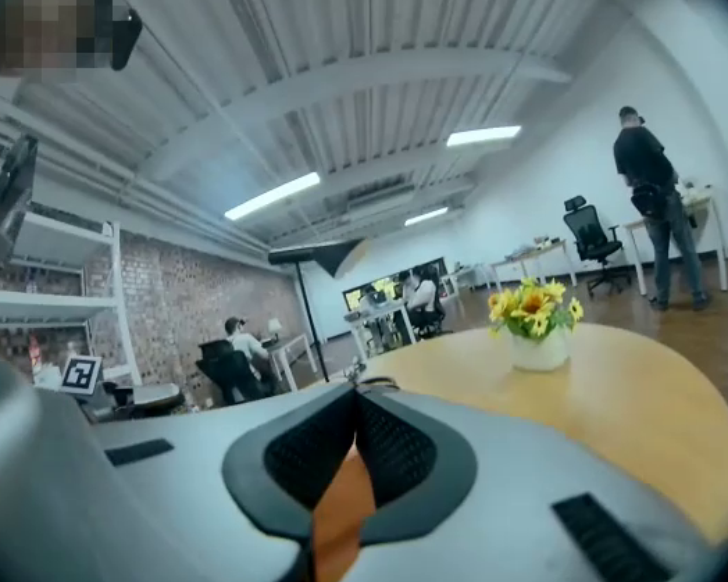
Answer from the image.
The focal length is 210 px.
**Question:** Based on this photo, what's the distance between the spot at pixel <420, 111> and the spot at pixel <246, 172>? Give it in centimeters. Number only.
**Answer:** 230.5

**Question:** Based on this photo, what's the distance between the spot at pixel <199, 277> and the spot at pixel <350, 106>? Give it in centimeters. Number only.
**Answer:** 287.0

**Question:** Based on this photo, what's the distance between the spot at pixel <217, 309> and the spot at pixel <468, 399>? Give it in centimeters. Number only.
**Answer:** 321.4

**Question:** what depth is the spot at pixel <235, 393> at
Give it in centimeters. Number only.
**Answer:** 167.0

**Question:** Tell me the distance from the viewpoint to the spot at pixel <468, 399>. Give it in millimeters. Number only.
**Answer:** 367

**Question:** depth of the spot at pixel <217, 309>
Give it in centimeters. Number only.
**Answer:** 261.7

